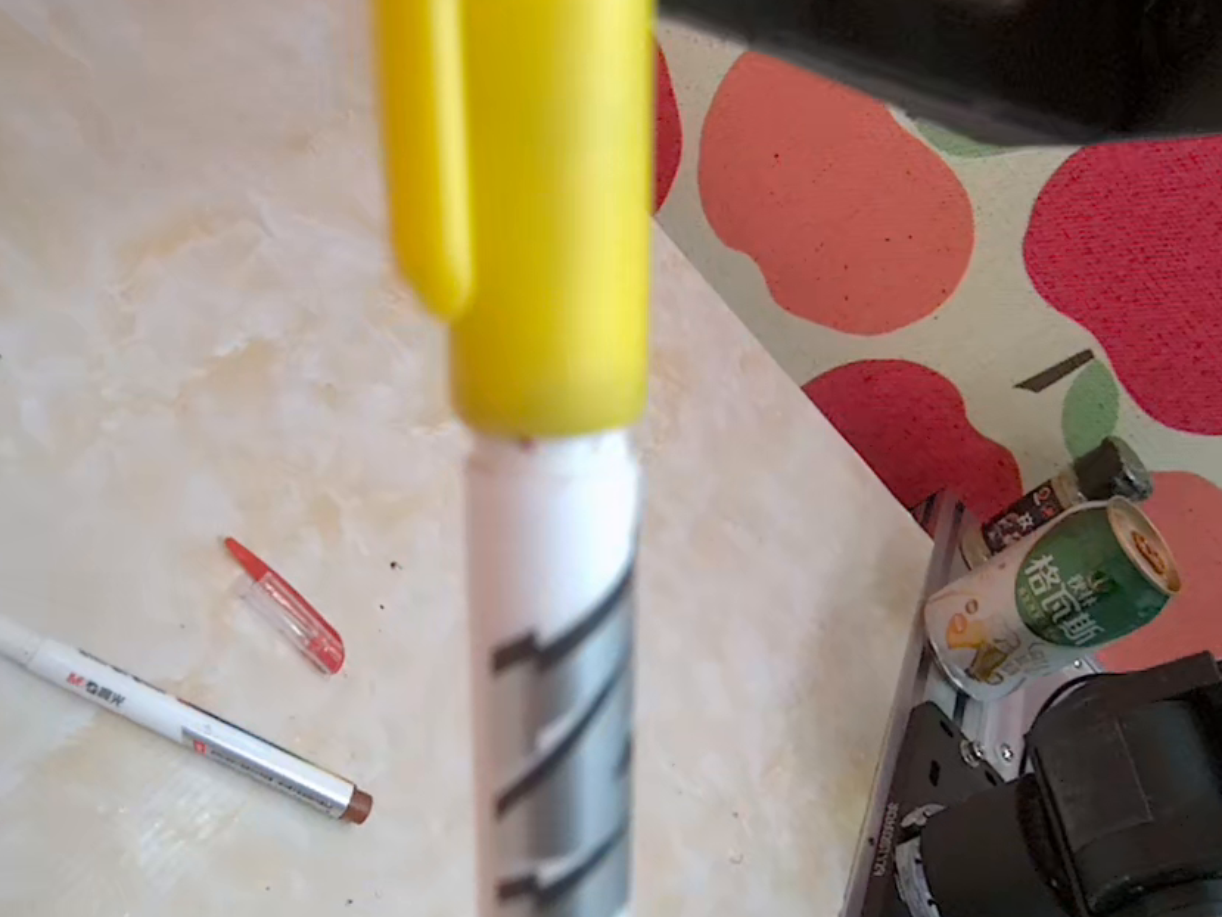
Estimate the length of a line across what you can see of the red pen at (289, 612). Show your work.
True size ≈ 5.0 cm
Opposite edges: (226, 549), (340, 663)
Apparent size = √((340 − 226)² + (663 − 549)²) = 161 px
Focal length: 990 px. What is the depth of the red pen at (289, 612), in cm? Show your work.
Distance = focal length × true size / apparent size = 990 × 5.0 / 161 = 30.7 cm
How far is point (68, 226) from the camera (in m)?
0.339
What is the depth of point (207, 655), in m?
0.296
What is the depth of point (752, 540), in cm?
50.4
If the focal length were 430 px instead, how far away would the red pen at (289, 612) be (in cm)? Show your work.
Distance = focal length × true size / apparent size = 430 × 5.0 / 161 = 13.4 cm
